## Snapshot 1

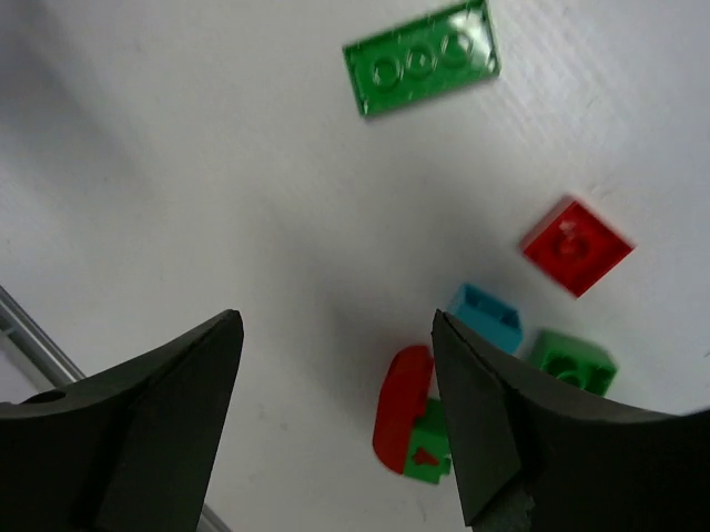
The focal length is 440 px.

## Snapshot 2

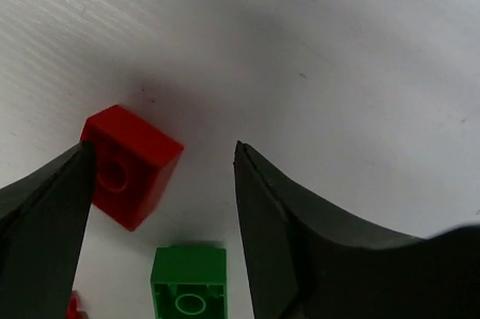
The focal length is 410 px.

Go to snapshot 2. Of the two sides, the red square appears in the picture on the left.
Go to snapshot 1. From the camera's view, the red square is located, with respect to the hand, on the right.
